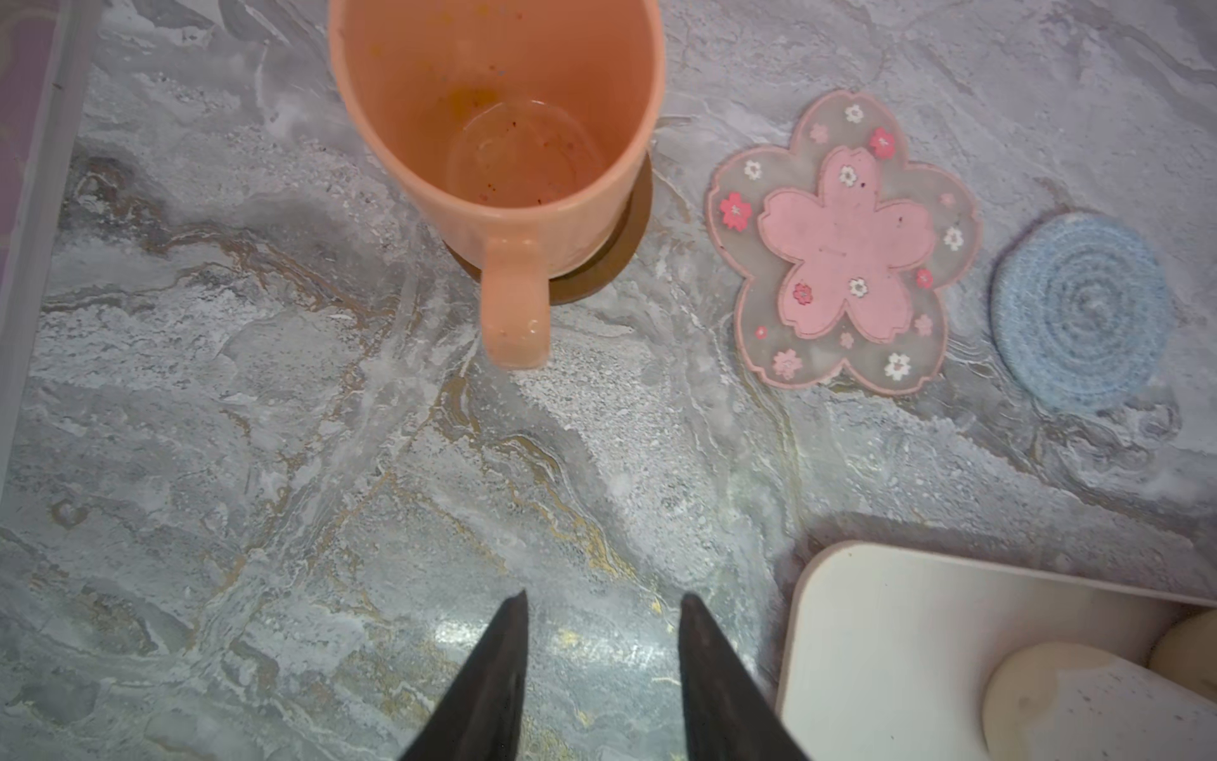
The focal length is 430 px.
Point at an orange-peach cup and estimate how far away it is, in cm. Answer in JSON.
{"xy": [501, 119], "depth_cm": 19.9}
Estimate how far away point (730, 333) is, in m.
0.226
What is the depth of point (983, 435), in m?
0.239
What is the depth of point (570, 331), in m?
0.219
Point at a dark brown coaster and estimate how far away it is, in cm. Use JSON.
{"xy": [612, 264], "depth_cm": 21.0}
